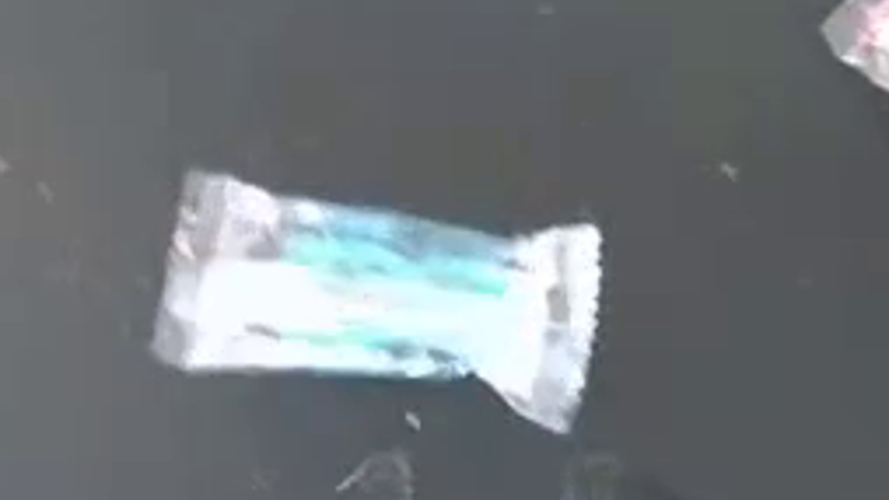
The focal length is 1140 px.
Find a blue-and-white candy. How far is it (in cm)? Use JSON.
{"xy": [376, 298], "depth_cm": 21.5}
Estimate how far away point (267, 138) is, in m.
0.224
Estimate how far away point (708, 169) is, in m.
0.228
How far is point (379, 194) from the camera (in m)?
0.223
